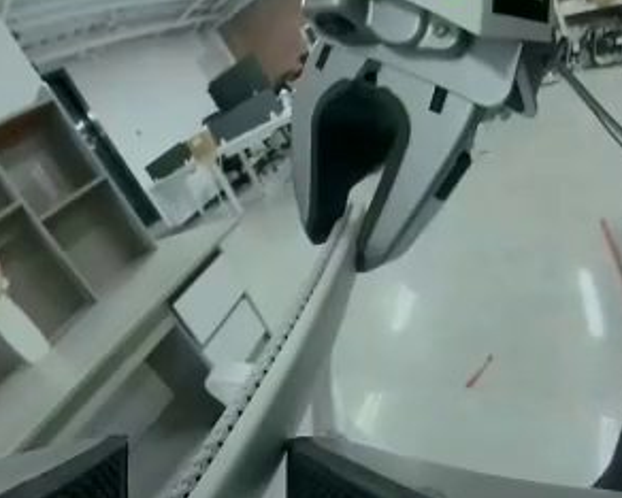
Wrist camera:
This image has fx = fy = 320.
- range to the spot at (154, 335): 0.56 metres.
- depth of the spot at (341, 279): 0.16 metres.
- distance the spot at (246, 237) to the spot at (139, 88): 2.72 metres.
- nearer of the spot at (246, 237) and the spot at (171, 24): The spot at (246, 237).
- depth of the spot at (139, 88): 3.62 metres.
